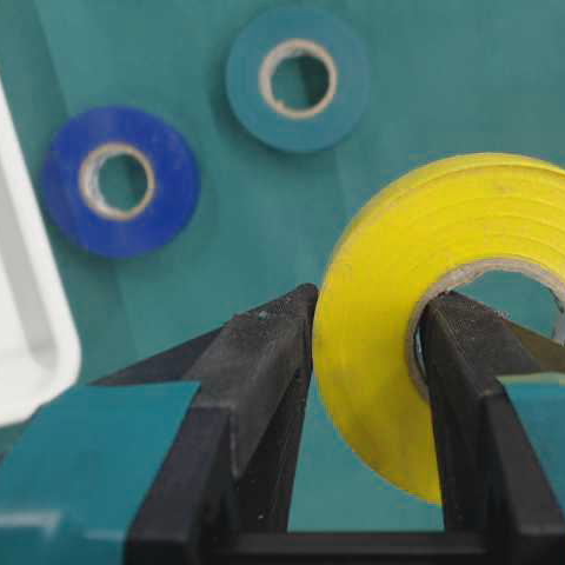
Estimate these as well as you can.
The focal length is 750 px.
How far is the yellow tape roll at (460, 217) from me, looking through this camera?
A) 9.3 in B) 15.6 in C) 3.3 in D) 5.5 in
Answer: D
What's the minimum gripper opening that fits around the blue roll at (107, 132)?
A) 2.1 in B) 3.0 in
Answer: B
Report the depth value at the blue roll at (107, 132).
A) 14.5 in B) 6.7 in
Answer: A
